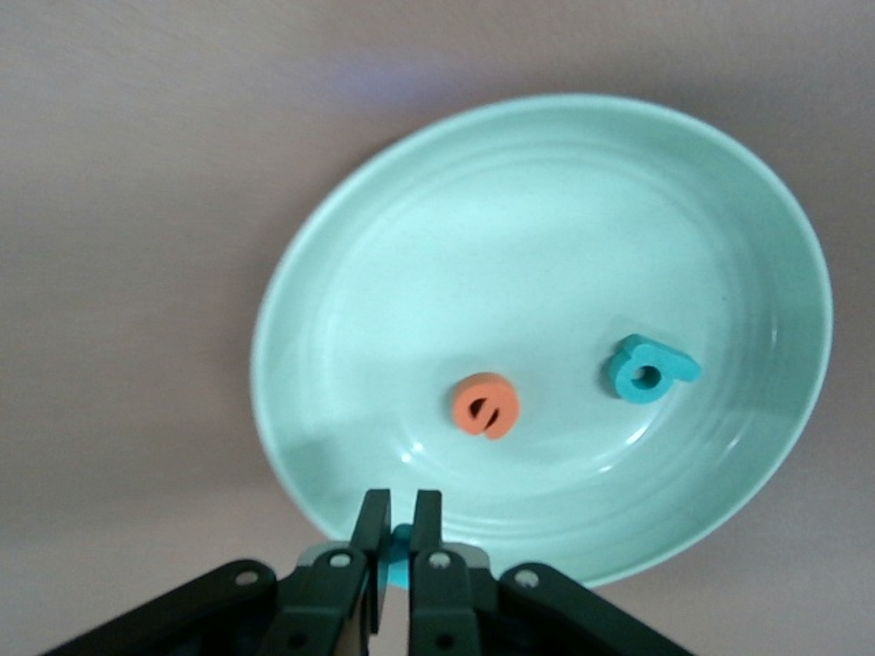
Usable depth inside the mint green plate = 2.3 centimetres
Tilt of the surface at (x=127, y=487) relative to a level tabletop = 0 deg
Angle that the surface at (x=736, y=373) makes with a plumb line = 66 deg
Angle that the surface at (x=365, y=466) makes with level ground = 17 deg
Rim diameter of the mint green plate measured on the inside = 18.4 centimetres
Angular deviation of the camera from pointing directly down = 26 deg
